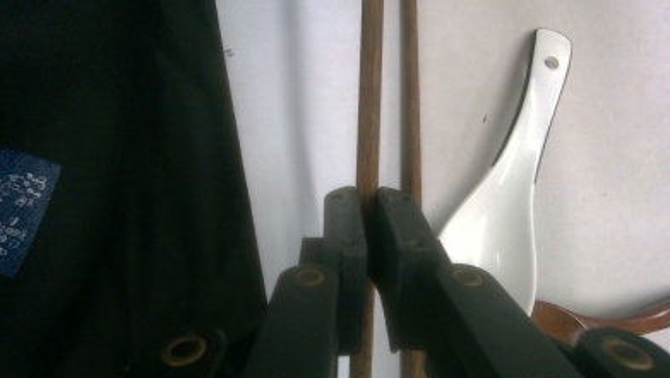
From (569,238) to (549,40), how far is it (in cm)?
8.6

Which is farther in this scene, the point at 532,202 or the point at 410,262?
the point at 532,202

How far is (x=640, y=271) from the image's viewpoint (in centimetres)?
16.8

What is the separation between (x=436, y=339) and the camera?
0.230 feet

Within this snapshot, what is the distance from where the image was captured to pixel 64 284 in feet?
0.524

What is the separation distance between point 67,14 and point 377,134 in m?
0.136

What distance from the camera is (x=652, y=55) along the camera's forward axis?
170 millimetres

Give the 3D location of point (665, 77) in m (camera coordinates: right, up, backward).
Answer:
(0.152, 0.051, -0.171)

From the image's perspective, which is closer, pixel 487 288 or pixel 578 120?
pixel 487 288

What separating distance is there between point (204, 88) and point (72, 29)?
56mm

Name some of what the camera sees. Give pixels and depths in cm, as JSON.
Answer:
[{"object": "white spoon", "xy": [506, 199], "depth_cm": 14.6}]

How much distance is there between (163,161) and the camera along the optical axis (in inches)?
6.83

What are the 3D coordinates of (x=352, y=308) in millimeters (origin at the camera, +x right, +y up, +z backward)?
(3, -24, -75)

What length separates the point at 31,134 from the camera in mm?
148

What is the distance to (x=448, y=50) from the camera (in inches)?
6.14

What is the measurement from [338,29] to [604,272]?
0.158 m

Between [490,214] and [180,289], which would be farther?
[180,289]

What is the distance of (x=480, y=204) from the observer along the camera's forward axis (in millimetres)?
146
